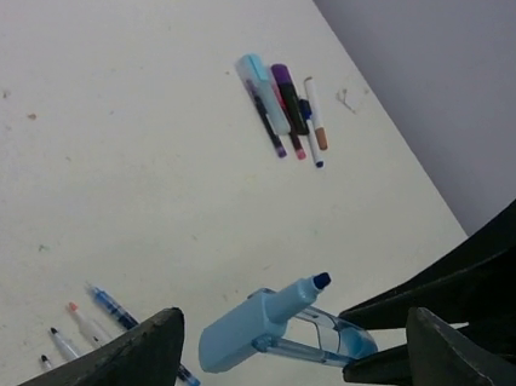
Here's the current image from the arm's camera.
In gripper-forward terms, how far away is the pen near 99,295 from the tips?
About 13.4 centimeters
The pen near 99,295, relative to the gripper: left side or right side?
Left
